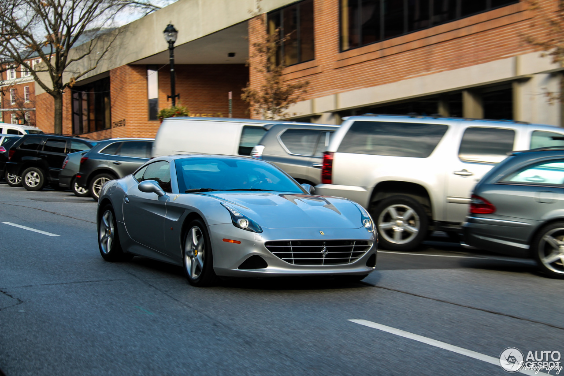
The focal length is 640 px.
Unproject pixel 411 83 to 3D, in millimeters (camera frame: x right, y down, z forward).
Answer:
(3769, -3033, 18625)

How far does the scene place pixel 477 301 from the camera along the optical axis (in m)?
6.22

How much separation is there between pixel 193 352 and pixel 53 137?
19.0 metres

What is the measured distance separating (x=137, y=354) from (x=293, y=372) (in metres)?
1.10

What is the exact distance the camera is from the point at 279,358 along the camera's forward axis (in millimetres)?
4223

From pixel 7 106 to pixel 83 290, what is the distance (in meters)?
80.5

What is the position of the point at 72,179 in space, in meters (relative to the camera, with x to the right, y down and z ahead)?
(-6.34, -0.25, 19.36)

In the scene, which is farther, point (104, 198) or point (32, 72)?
point (32, 72)

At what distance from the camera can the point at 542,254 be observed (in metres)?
7.67

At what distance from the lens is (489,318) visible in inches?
218

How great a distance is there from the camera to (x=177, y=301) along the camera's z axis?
5.88 m

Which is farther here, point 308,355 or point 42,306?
point 42,306

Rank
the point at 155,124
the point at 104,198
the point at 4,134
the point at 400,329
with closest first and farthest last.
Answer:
the point at 400,329 < the point at 104,198 < the point at 4,134 < the point at 155,124

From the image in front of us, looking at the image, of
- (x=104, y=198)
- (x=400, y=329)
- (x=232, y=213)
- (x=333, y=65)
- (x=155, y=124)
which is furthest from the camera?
(x=155, y=124)

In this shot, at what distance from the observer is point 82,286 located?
257 inches

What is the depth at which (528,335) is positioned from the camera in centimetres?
498

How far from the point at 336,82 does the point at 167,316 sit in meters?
17.3

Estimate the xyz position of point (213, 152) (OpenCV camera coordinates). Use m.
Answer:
(-1.57, -0.81, 14.79)

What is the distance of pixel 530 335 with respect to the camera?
4977 millimetres

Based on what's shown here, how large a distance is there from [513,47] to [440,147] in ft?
23.3

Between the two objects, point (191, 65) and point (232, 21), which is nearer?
point (232, 21)

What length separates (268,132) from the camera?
1245cm

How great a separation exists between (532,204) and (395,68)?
39.6 feet
